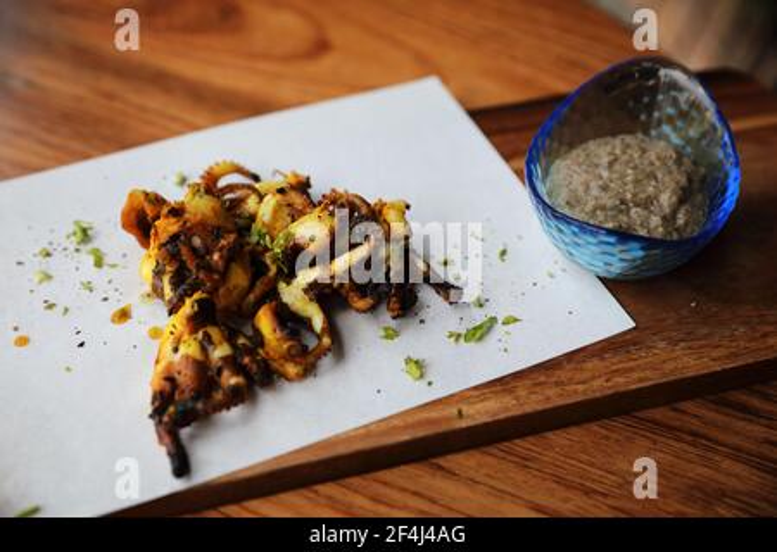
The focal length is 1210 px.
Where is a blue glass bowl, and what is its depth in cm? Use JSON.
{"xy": [651, 116], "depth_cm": 51.8}
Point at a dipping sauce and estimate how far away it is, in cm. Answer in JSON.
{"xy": [631, 187], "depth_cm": 46.9}
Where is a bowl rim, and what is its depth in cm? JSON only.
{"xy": [619, 233], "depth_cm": 43.5}
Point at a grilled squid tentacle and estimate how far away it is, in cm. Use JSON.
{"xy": [194, 375], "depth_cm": 41.7}
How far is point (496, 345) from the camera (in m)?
0.448
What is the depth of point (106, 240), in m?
0.484
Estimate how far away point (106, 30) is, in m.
0.596
